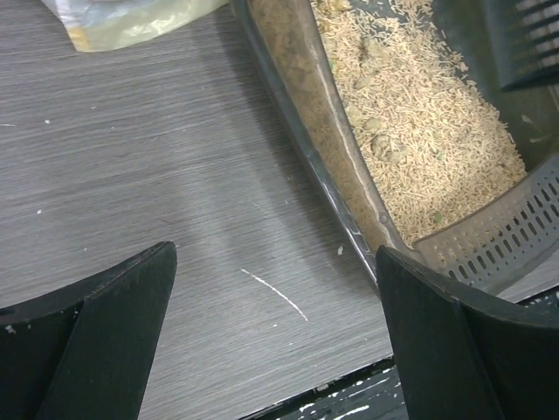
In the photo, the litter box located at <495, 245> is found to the right of the gripper.
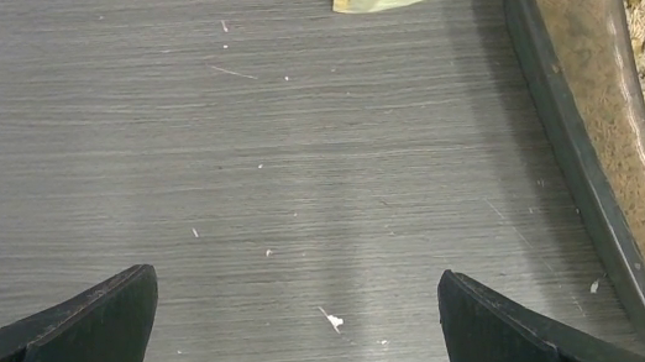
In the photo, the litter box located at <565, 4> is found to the right of the gripper.
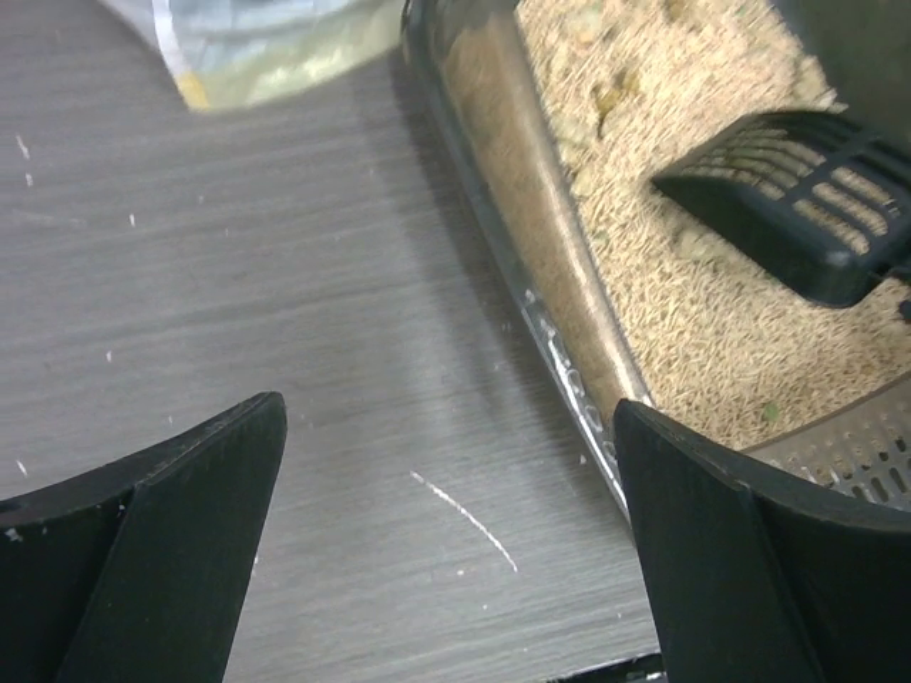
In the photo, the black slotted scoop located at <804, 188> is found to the right of the gripper.
